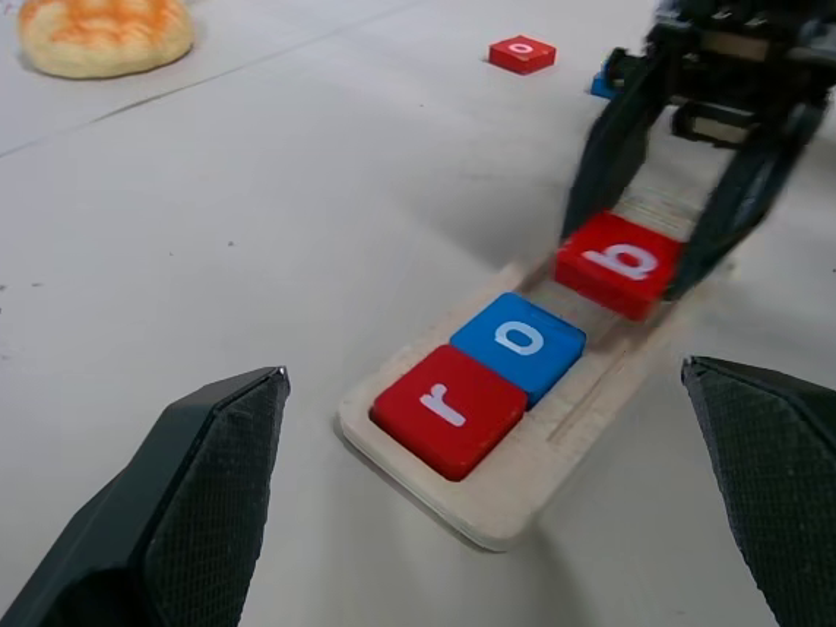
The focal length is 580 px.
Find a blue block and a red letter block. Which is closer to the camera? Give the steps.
Blue block: at (513, 336), depth ~ 16.7 cm
Red letter block: at (522, 54), depth ~ 33.4 cm
Comparison: 16.7 < 33.4
Closer to the camera: blue block
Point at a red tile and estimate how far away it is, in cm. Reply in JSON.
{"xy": [447, 409], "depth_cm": 14.8}
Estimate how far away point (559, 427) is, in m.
0.15
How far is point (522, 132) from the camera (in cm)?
28.3
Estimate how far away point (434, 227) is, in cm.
22.3
